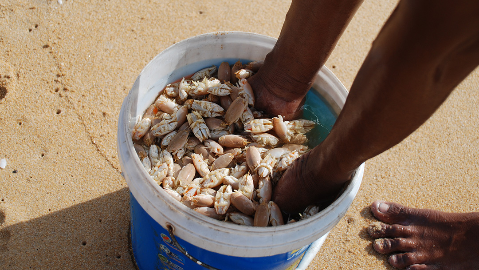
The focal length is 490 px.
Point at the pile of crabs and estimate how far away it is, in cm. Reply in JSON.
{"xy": [220, 145], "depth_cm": 69.9}
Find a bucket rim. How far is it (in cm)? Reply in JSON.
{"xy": [173, 205], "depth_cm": 53.3}
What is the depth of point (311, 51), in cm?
69.1
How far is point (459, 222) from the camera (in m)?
0.800
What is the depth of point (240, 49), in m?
0.754
